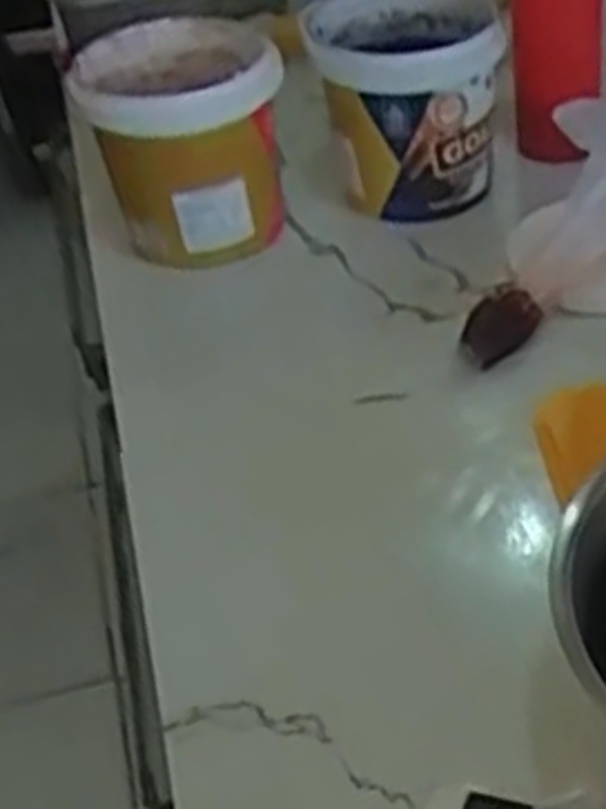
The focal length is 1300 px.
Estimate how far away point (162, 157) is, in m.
0.813
